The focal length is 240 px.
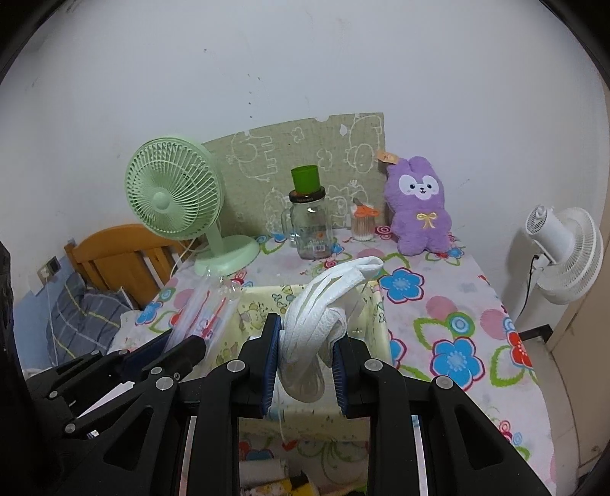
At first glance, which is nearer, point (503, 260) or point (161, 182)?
point (161, 182)

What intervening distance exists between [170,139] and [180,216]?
0.463 ft

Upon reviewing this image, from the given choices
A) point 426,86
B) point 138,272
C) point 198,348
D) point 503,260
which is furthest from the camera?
point 138,272

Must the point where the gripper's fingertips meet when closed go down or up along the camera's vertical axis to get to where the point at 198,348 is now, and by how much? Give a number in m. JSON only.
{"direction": "down", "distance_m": 0.019}

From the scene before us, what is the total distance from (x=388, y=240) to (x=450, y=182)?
0.236m

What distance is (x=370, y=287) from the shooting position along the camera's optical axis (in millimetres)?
250

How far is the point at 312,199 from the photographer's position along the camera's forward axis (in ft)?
1.358

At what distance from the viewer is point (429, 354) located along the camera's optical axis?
25.4 cm

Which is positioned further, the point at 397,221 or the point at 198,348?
the point at 397,221

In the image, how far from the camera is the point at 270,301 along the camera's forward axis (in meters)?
0.277

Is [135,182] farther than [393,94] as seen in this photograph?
No

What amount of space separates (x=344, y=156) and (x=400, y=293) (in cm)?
32.9

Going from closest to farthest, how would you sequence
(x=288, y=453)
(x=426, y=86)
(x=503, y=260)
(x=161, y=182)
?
(x=288, y=453) < (x=161, y=182) < (x=426, y=86) < (x=503, y=260)

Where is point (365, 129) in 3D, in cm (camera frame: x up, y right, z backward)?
(29.4, 13.9, -45.0)

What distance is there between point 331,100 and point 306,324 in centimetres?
50.4

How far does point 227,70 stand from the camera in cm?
39.3

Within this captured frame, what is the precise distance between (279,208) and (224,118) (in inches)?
10.81

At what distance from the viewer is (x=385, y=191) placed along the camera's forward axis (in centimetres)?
46.8

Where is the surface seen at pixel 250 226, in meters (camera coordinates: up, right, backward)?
(0.095, -0.144, -0.627)

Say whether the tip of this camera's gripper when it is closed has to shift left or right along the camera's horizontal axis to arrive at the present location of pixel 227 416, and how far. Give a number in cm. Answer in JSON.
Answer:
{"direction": "left", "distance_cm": 2.2}

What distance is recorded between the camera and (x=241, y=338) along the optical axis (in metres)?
0.292

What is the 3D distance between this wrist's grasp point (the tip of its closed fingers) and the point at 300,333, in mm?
31

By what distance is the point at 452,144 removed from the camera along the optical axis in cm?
42.6

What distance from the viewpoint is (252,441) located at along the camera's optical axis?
0.201m

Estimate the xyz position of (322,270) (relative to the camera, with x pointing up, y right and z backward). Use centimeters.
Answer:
(-1.7, 3.7, -45.4)

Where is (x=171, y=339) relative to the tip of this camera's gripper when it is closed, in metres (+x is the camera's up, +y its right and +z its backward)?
(-0.016, -0.090, -0.006)

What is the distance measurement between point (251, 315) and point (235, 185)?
394mm
